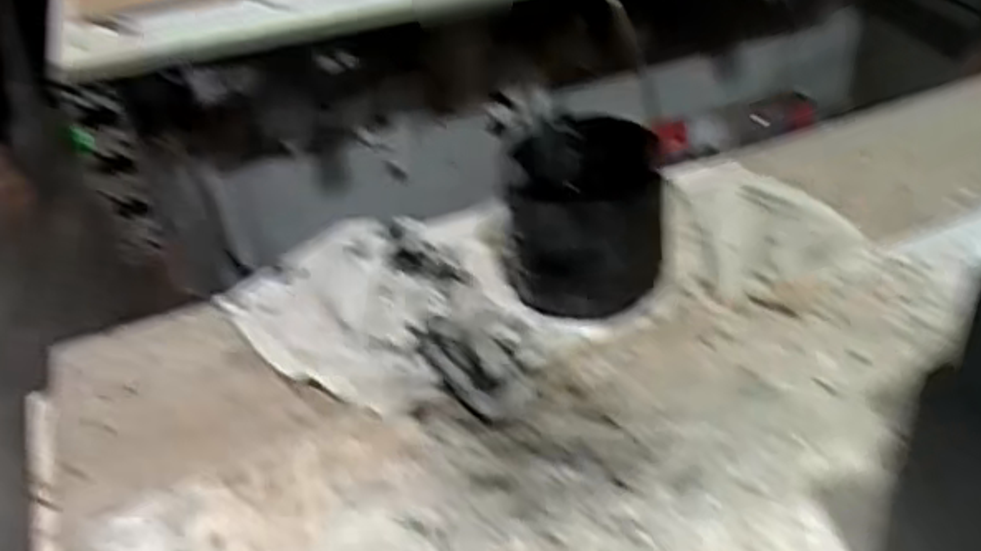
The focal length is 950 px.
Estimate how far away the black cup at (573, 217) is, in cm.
59.1
